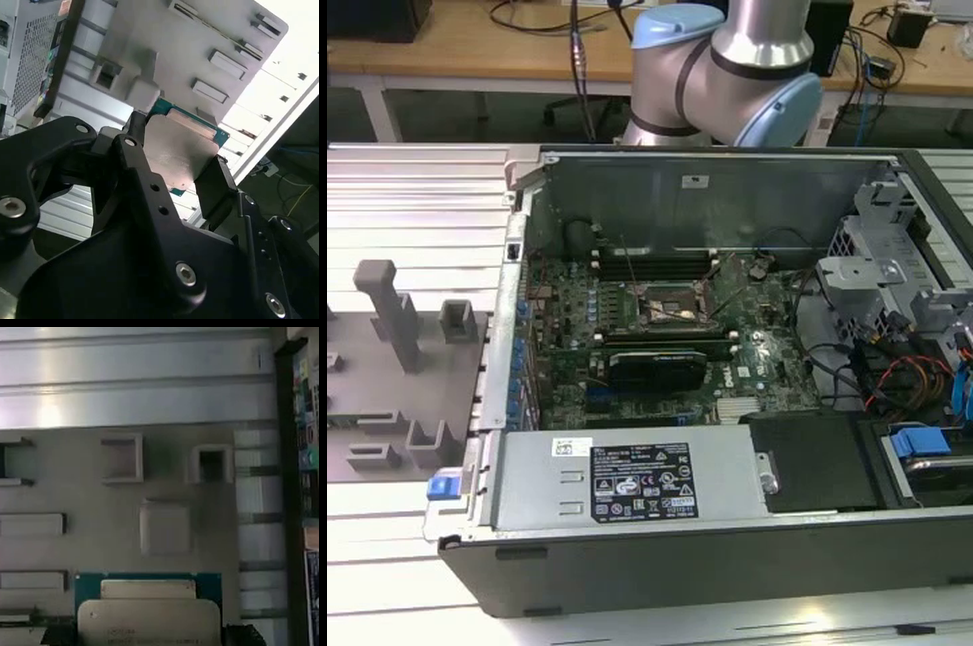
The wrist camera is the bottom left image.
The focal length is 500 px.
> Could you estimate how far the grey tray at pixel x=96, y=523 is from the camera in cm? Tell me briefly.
Approximately 42.0 cm.
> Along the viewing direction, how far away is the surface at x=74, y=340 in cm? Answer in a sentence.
The camera is 42.6 cm from the surface at x=74, y=340.
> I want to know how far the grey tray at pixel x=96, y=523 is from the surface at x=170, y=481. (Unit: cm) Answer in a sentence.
I get 7.2 cm.
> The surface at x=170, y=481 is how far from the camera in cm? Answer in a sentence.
Its depth is about 42.4 cm.
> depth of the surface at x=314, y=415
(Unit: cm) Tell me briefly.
Looks like 37.9 cm.
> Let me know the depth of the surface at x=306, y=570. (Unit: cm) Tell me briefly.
About 41.8 cm.
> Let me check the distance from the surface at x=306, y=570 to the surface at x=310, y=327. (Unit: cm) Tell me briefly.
Around 19.0 cm, point to point.
